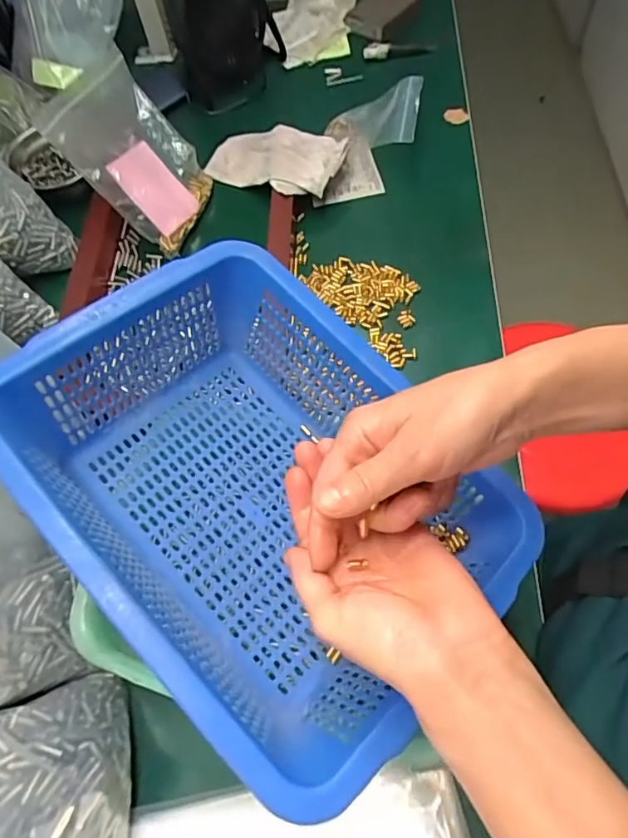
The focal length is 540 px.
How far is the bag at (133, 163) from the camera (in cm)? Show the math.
Edges: (69, 85), (190, 231)
Physical size ≈ 22.0 cm
Size in pixels = √((190 - 69)² + (231 - 85)²) = 190 px
Distance = focal length × physical size / size in pixels = 540 × 22.0 / 190 = 62.5 cm
